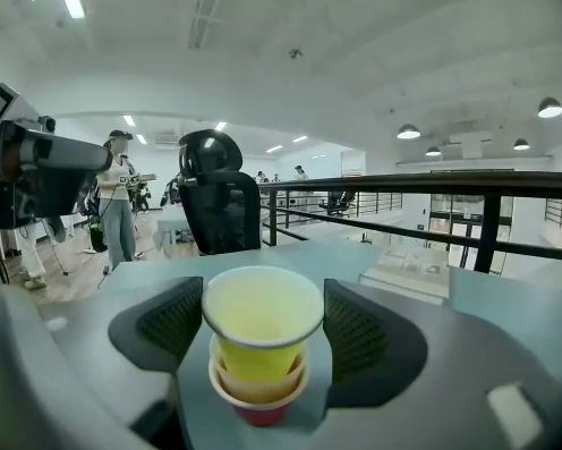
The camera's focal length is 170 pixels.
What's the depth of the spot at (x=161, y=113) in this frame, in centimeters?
196.4 centimeters
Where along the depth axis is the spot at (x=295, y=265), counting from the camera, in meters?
0.475 meters
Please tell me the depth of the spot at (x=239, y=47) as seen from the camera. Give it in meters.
2.006 meters
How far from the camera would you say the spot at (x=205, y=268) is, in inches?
17.1 inches
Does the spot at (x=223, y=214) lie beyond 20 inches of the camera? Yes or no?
yes
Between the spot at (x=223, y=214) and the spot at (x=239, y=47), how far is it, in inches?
133.8 inches
